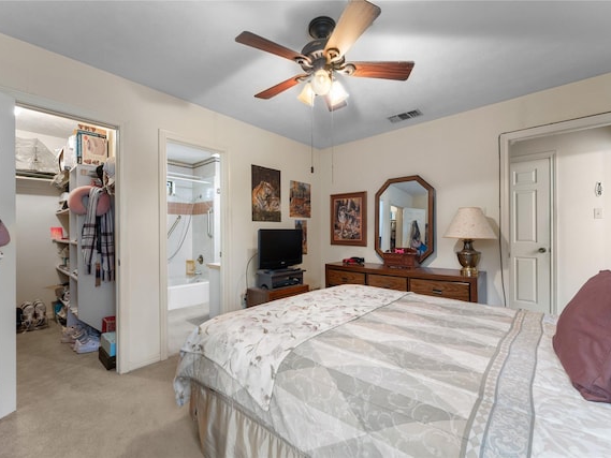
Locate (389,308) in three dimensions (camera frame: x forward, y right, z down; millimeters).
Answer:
(1694, 510, 483)

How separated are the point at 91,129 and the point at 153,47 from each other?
171 centimetres

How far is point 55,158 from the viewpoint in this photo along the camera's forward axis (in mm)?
3666

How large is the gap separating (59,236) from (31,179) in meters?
0.79

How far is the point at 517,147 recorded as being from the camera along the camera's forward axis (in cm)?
352

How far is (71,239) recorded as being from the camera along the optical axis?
3.15 metres

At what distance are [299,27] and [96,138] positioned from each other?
2.62 metres

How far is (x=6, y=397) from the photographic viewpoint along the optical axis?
181 centimetres

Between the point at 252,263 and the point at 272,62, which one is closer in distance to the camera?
the point at 272,62

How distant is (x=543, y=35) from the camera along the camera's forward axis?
187 centimetres

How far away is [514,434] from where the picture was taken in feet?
2.23

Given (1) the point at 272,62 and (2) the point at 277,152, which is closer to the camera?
(1) the point at 272,62

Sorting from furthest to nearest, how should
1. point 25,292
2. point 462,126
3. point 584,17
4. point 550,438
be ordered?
point 25,292 → point 462,126 → point 584,17 → point 550,438

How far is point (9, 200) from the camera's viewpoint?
184 centimetres

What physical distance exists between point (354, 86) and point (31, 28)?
2.32 metres

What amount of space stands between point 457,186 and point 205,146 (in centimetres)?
280

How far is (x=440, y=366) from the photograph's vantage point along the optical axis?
0.99m

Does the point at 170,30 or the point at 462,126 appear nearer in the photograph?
the point at 170,30

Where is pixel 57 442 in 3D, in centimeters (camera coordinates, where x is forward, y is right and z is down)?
(159, -142, 122)

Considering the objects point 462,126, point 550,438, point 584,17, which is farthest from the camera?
point 462,126

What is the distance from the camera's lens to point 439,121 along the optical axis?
3219 millimetres

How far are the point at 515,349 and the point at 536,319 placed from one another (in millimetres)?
531

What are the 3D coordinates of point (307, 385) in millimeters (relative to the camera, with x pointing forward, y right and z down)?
(991, 8, 558)
